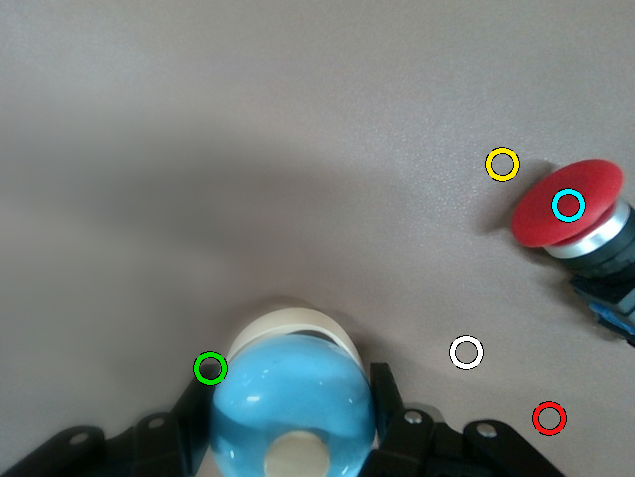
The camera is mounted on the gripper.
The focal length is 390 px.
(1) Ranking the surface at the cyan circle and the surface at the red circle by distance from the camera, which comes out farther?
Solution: surface at the red circle
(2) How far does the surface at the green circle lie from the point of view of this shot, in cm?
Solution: 15.2
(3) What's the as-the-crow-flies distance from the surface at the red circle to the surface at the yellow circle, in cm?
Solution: 11.3
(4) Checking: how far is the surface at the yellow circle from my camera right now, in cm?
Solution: 15.0
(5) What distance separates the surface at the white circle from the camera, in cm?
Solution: 16.2
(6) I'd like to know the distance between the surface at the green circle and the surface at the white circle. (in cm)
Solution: 10.6
